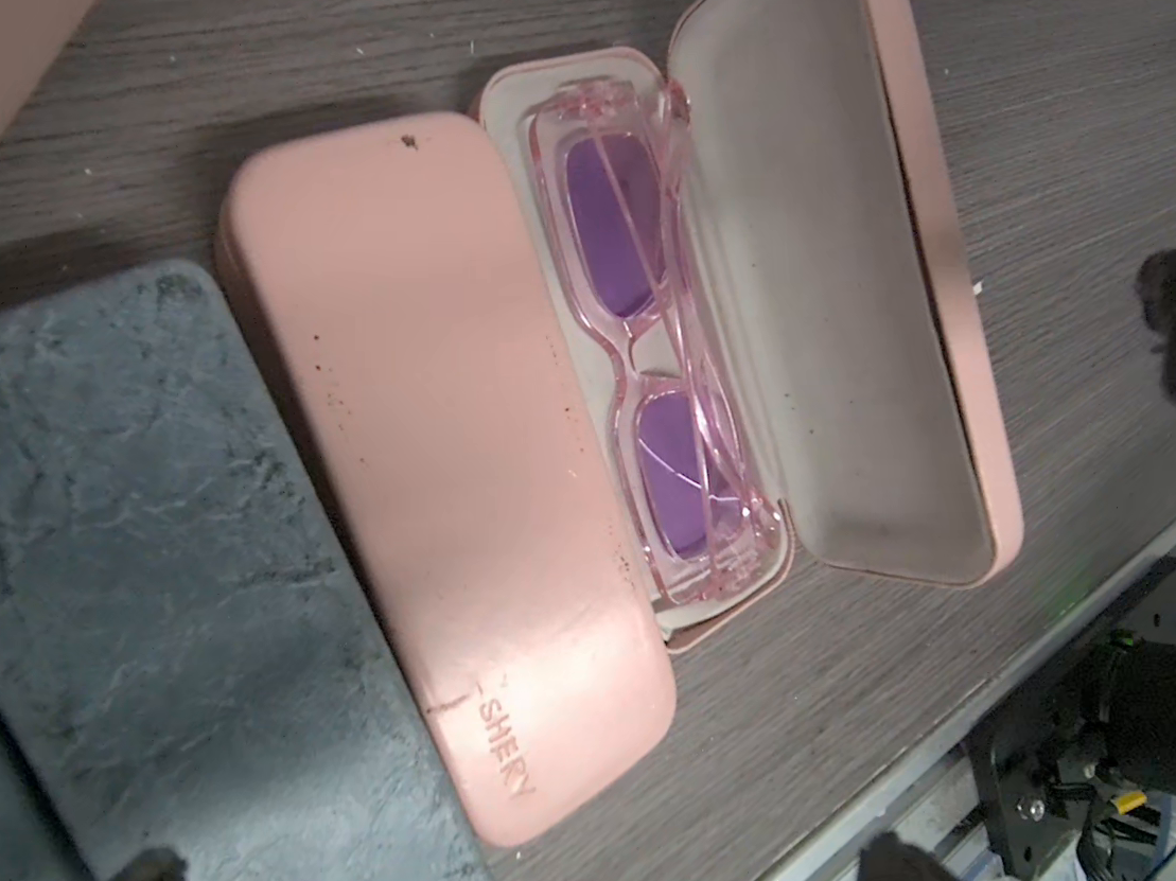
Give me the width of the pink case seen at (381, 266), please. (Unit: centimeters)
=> Somewhere near 6.5 cm.
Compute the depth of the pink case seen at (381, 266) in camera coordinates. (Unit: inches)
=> The pink case seen at (381, 266) sits about 6.2 in away.
